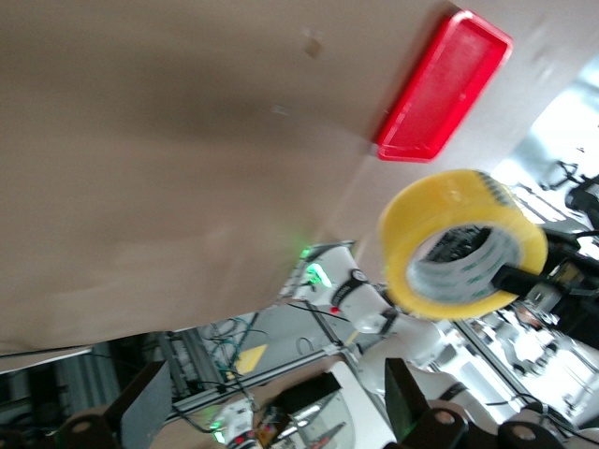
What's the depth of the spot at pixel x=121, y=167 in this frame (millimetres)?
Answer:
543
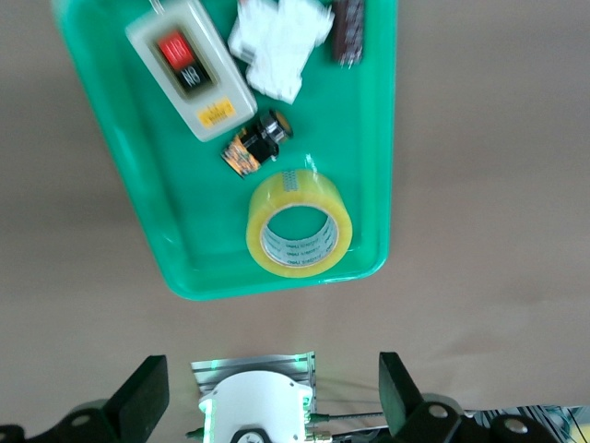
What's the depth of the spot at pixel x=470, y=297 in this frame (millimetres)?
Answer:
519
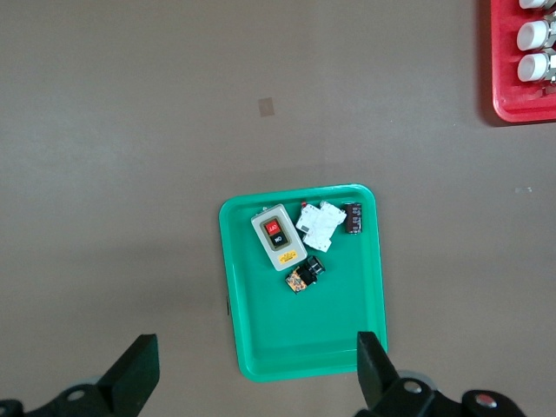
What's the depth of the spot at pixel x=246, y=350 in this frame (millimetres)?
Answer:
592
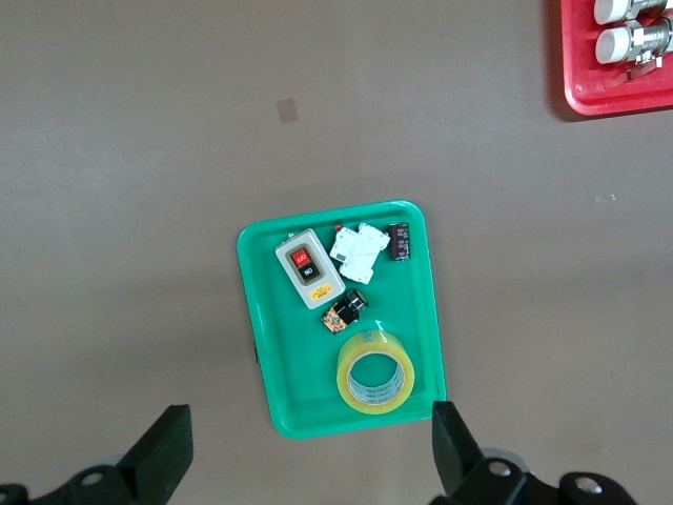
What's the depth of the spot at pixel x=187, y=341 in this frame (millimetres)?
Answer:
612
